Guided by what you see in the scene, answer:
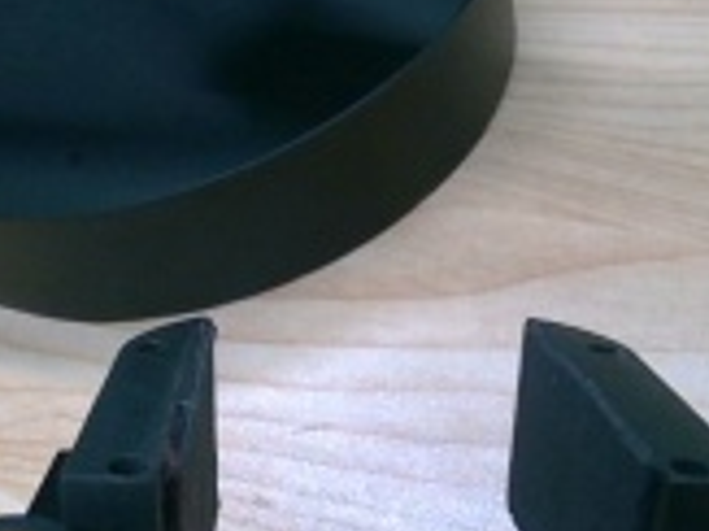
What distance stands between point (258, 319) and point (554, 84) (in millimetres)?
82

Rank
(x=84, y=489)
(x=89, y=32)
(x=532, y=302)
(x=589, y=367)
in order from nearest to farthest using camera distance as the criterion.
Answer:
(x=84, y=489) < (x=589, y=367) < (x=532, y=302) < (x=89, y=32)

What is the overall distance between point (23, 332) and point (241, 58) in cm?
8.9

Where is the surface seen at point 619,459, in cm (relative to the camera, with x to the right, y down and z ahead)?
(2.2, 1.6, 7.9)

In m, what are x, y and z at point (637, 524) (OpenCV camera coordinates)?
(0.022, 0.021, 0.075)

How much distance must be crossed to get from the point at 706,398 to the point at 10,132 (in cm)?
17.7

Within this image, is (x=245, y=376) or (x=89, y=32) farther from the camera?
(x=89, y=32)

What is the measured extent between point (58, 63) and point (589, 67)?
0.454ft

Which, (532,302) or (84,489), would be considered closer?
(84,489)

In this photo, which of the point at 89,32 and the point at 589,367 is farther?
the point at 89,32

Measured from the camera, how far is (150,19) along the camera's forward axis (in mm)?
261

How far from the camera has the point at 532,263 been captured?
6.87 inches

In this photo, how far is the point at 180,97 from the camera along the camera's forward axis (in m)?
0.232

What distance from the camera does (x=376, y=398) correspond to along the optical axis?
0.161m

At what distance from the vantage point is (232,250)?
17.3 centimetres

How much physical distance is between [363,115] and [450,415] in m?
0.054

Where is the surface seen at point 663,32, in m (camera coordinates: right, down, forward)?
(0.065, -0.049, 0.211)

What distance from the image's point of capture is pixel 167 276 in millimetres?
176

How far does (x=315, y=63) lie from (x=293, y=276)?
0.223ft

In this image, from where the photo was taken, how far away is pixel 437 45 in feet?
0.571

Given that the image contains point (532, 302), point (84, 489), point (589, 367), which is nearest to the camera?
point (84, 489)

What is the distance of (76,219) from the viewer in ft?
0.539

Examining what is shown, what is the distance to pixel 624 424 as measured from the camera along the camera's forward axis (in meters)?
0.080
